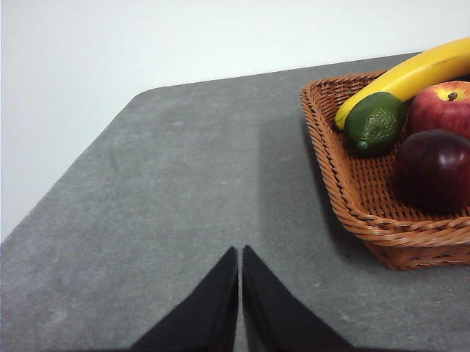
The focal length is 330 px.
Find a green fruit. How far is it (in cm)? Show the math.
Location: (376, 120)
Opposite edges: (355, 150), (393, 96)
Span in pixels = sqrt((393 - 355)^2 + (150 - 96)^2) = 66 px
Real span ≈ 7.1 cm
Distance = focal length * real span / span in pixels = 330 * 7.1 / 66 = 35.5 cm
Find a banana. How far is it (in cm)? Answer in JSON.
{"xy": [446, 61], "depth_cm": 35.9}
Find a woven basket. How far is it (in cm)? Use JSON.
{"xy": [408, 237], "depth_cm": 19.6}
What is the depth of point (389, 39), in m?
0.66
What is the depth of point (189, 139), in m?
0.49
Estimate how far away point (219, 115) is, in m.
0.55
